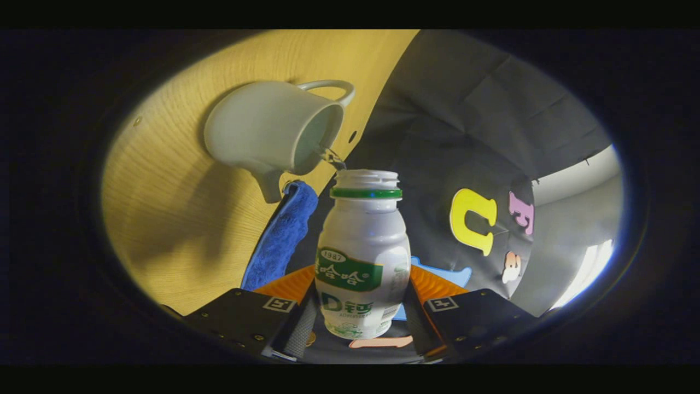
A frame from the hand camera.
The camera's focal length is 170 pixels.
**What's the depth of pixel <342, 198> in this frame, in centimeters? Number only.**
8.7

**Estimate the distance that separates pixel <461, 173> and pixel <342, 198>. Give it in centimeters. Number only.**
74.9

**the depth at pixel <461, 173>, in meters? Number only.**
0.604

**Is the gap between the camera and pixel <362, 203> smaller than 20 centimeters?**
yes

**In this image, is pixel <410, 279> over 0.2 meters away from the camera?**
no

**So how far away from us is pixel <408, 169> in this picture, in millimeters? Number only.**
636

